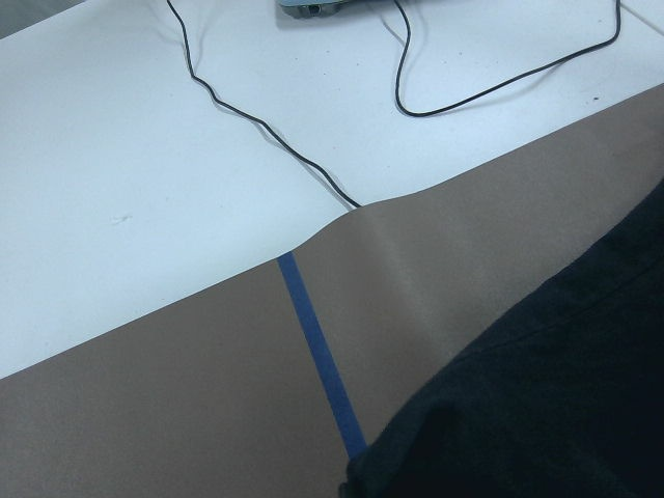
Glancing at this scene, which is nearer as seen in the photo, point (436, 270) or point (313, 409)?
point (313, 409)

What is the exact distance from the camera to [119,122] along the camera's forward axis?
58.5cm

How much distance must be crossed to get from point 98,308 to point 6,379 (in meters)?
0.149

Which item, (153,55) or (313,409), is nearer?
(313,409)

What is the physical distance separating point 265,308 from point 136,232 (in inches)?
10.23

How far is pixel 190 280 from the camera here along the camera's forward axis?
0.438 meters

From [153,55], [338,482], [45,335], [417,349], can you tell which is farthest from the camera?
[153,55]

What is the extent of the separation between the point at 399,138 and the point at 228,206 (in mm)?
181

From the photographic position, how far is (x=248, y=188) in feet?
1.586

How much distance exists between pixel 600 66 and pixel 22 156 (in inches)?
25.85

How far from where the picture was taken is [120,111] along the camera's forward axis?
597 mm

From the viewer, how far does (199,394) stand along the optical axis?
265mm

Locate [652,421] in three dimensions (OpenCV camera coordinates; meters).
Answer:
(0.134, 0.071, 0.202)

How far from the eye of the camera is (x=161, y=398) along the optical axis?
0.883 ft

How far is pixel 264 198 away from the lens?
472mm

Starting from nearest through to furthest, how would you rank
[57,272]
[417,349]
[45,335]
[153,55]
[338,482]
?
1. [338,482]
2. [417,349]
3. [45,335]
4. [57,272]
5. [153,55]

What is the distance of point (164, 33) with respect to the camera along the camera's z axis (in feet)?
2.193

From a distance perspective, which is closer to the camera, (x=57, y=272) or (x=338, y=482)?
(x=338, y=482)

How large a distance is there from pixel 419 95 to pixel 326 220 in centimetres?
17.1

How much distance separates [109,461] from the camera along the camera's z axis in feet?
0.846

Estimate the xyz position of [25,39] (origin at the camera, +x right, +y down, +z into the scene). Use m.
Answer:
(-0.479, -0.331, 0.748)

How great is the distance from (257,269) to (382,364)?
9.9 cm

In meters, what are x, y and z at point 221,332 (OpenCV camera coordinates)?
(-0.065, 0.047, 0.282)
